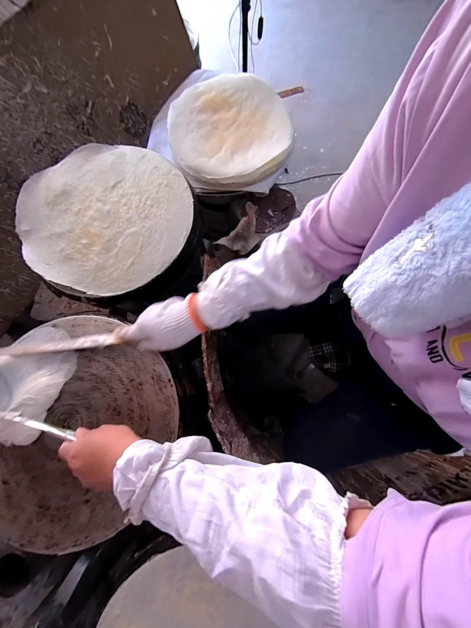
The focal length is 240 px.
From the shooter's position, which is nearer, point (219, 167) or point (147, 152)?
point (147, 152)

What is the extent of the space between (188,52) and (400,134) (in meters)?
1.150

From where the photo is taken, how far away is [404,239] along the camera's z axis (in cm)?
19.3

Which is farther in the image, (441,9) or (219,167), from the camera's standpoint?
(219,167)

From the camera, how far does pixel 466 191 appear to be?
0.150 meters

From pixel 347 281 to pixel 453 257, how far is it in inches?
4.08

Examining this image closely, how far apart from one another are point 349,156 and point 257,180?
0.971 m

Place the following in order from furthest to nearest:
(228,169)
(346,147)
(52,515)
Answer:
(346,147) → (228,169) → (52,515)

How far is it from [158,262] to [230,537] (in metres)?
0.459

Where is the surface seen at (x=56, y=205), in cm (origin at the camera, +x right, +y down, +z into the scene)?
(-41.2, -24.8, 54.6)

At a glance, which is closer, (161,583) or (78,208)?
(161,583)

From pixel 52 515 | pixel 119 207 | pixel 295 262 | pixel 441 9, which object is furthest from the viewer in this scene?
pixel 119 207

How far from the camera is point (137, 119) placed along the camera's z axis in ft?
2.975

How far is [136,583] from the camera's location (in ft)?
1.155

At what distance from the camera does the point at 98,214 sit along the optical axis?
0.536m

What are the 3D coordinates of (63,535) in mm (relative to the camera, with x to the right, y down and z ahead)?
(-280, 362, 388)

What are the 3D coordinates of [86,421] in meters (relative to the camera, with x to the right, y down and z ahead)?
(-0.260, 0.187, 0.414)

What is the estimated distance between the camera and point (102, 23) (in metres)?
0.713

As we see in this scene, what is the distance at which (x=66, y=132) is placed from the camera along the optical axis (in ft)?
2.635

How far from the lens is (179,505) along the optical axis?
8.85 inches

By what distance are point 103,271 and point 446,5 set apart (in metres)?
0.556

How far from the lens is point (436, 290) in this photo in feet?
0.558

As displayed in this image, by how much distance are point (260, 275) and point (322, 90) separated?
1628mm
